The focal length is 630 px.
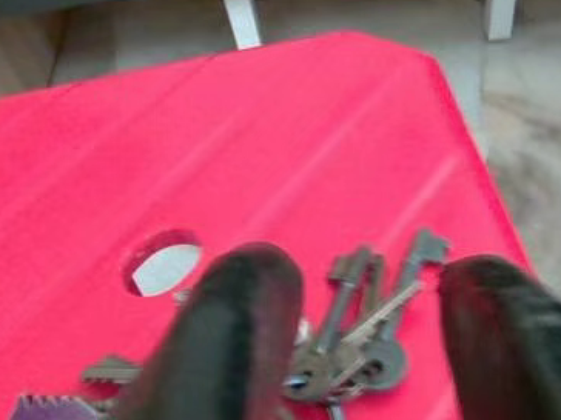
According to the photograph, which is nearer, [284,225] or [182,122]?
[284,225]

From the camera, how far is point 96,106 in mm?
298

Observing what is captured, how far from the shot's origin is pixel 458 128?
24.3cm

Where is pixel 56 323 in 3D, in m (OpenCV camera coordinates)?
(-0.077, 0.040, 0.221)

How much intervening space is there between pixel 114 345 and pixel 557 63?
3.022 ft

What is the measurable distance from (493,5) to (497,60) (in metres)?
0.082

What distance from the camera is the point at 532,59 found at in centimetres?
96.4

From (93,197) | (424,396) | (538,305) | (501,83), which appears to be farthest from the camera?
(501,83)

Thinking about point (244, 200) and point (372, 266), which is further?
point (244, 200)

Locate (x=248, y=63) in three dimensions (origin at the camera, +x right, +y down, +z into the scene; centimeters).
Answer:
(-1.4, -6.6, 29.3)

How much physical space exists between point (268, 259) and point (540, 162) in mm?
813

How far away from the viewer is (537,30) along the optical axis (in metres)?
1.008

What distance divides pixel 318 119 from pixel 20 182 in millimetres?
128

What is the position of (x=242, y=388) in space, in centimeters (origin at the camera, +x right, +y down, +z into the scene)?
(-0.4, 1.9, 6.4)

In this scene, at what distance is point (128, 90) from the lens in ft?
0.988

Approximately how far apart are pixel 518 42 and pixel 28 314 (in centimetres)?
95.4

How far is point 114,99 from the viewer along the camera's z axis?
11.74 inches

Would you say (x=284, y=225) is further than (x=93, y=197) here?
No

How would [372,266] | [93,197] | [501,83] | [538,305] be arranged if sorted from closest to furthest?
1. [538,305]
2. [372,266]
3. [93,197]
4. [501,83]

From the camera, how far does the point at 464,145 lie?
0.235 m

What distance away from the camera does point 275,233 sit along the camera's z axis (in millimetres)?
222

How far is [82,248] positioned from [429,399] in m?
0.143

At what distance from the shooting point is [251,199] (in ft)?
0.772
